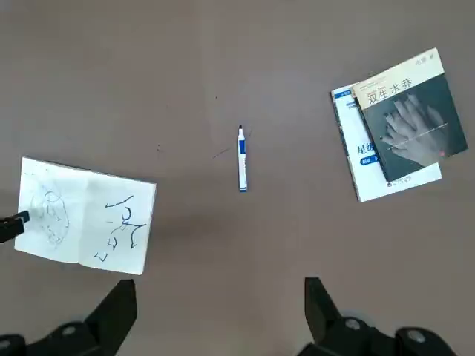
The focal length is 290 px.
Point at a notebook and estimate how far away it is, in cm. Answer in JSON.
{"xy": [91, 216], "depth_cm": 61.9}
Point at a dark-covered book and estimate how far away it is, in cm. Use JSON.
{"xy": [406, 101], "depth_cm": 55.3}
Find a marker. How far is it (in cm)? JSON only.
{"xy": [241, 140], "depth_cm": 58.9}
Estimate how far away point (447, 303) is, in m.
0.64
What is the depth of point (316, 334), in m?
0.12
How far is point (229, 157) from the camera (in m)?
0.60
